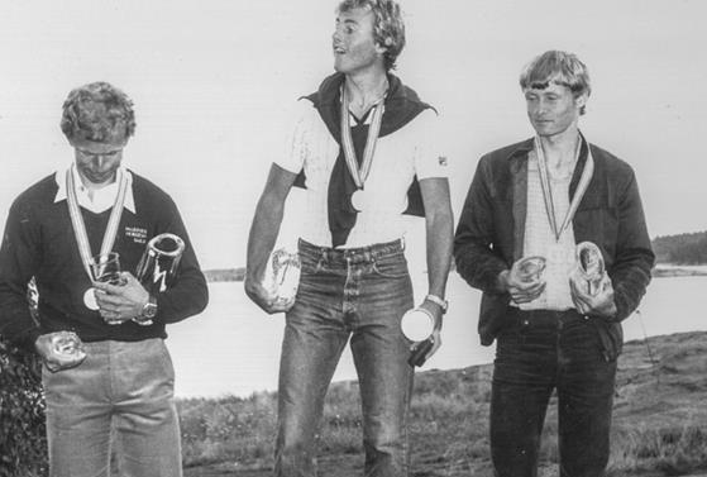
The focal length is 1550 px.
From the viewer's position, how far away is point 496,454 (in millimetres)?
5983

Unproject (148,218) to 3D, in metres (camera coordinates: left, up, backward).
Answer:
(0.74, 0.07, -5.59)

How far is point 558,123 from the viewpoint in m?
6.05

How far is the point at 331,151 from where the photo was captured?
604 cm

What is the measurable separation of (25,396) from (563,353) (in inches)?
161

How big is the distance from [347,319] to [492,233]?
71 centimetres

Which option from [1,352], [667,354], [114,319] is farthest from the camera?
[667,354]

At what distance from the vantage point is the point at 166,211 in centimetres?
563

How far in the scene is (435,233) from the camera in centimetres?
594

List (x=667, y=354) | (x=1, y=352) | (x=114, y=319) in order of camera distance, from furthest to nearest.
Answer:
(x=667, y=354), (x=1, y=352), (x=114, y=319)

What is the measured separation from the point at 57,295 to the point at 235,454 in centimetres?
805

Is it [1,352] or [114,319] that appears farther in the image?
[1,352]

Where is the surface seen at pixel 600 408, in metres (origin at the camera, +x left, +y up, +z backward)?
(-0.94, -0.64, -5.91)

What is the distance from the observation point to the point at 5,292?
5495 mm

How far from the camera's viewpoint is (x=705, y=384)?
48.6ft

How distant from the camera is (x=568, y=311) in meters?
5.92

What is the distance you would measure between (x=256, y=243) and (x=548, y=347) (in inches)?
47.0

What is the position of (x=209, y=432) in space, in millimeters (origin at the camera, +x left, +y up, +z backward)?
(1446, -1941, -15481)

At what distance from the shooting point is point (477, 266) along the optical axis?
19.6ft

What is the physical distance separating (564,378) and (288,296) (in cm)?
109

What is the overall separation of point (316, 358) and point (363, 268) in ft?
1.28

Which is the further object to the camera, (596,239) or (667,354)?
(667,354)
